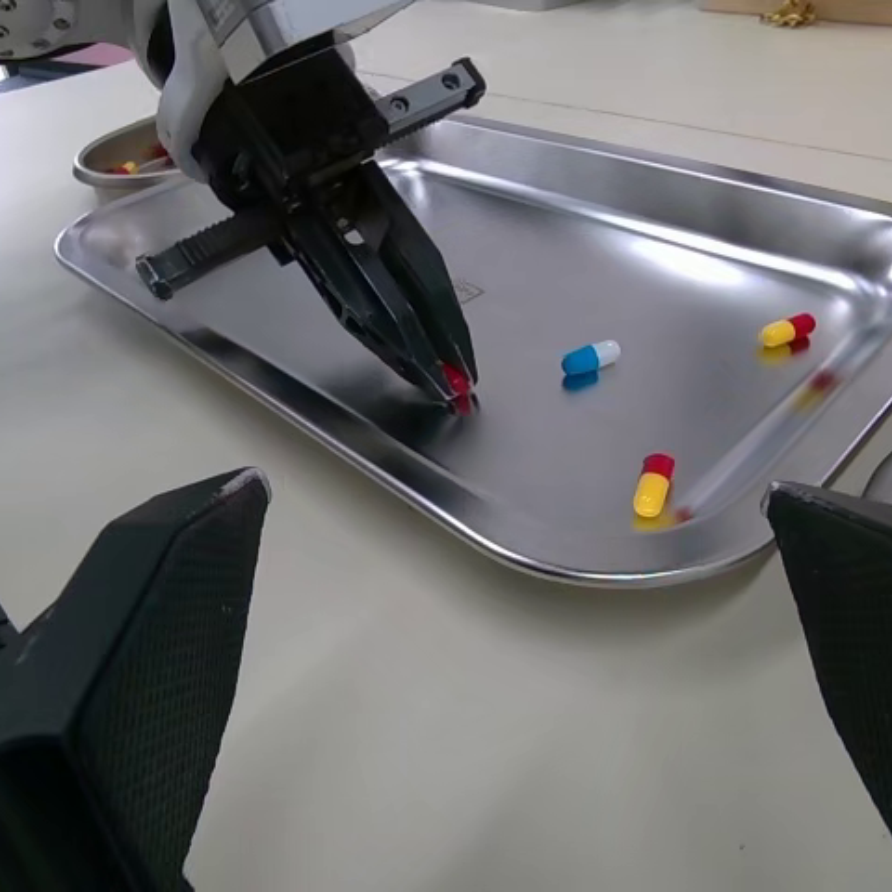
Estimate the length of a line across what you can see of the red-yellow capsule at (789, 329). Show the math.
Real span ≈ 1.8 cm
Edge pixels: (761, 339), (814, 321)
Apparent span = √((814 - 761)² + (339 - 321)²) = 56 px
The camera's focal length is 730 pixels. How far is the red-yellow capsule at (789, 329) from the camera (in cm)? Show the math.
Distance from the camera = focal length × real span / apparent span = 730 × 1.8 / 56 = 23.5 cm
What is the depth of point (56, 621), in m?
0.06
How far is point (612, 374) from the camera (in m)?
0.23
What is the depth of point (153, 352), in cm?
27.3
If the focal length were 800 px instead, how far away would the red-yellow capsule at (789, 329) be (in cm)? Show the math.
Distance from the camera = focal length × real span / apparent span = 800 × 1.8 / 56 = 25.7 cm
